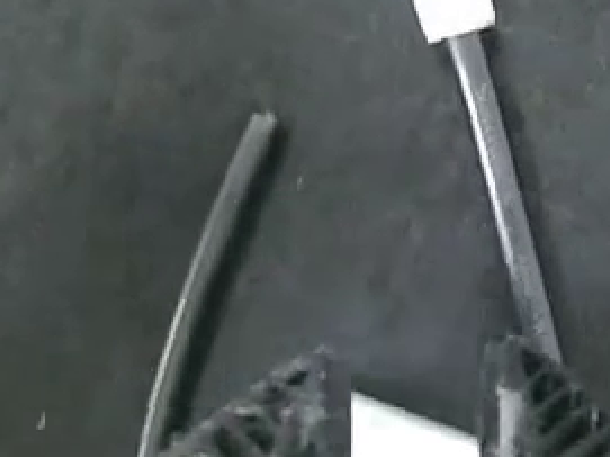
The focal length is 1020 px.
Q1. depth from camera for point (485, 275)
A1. 14.5 centimetres

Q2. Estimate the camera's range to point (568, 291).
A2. 14.3 centimetres

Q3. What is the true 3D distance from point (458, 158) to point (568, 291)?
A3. 2.5 centimetres

